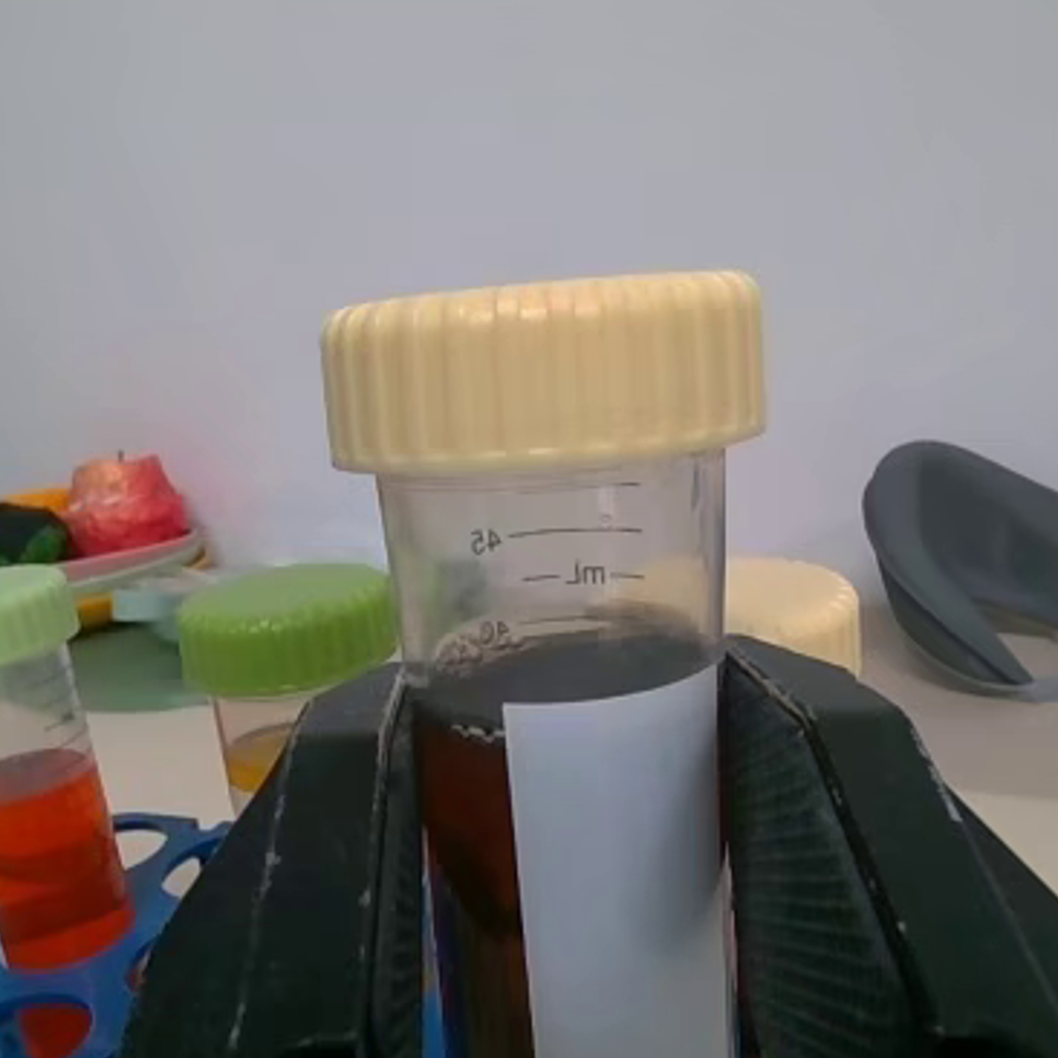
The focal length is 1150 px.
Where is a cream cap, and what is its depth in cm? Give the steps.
Pixel: (596, 371)
Edge pixels: (328, 397), (762, 355)
Size in pixels = sqrt((762 - 328)^2 + (397 - 355)^2) = 436 px
Physical size: about 3.1 cm
Depth = focal length * physical size / size in pixels = 1150 * 3.1 / 436 = 8.2 cm
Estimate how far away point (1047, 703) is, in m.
0.407
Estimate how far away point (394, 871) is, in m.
0.070
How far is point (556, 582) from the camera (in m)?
0.082
